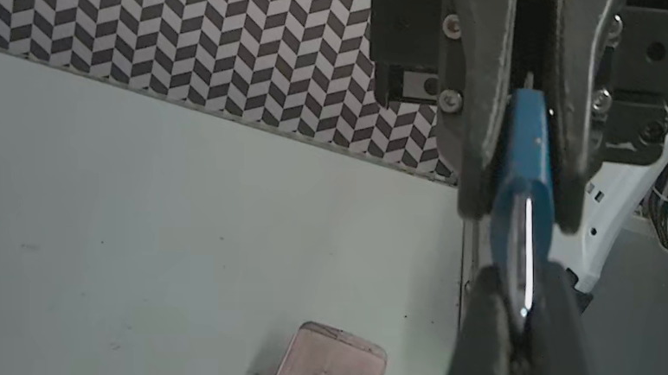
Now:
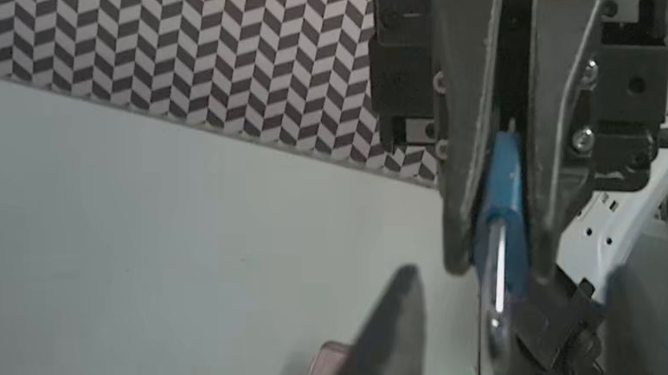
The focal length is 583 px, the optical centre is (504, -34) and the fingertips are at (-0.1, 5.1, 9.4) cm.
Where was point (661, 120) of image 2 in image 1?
out of view
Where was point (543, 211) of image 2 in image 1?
[576, 153]
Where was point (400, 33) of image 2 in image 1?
out of view
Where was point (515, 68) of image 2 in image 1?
[533, 19]
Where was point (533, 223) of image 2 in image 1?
[564, 166]
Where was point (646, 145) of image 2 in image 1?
[662, 116]
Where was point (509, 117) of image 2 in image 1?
[526, 71]
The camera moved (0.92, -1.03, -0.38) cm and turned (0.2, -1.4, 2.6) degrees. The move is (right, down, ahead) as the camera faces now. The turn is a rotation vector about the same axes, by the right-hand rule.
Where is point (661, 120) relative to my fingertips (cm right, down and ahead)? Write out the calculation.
Same point in image 1: out of view, so can't triangulate
Depth ≈ 19.2 cm
Right of the camera ≈ 5.1 cm
Down from the camera ≈ 4.7 cm
From the fingertips = (right, down, depth) − fingertips = (5.1, 4.7, 19.2) − (-0.1, 5.1, 9.4) = (5.2, -0.4, 9.8) cm
Between the fingers? no
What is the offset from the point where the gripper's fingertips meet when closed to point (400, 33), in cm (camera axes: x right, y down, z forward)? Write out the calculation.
Same point in image 1: out of view, so can't triangulate
Depth ≈ 18.9 cm
Right of the camera = (x − centre x) × depth ÷ focal length = (400 − 504) × 18.9 ÷ 583 = -3.4 cm
Down from the camera = (y − centre y) × depth ÷ focal length = (33 − (-34)) × 18.9 ÷ 583 = 2.2 cm
From the fingertips = (right, down, depth) − fingertips = (-3.4, 2.2, 18.9) − (-0.1, 5.1, 9.4) = (-3.3, -2.9, 9.5) cm
Between the fingers? no
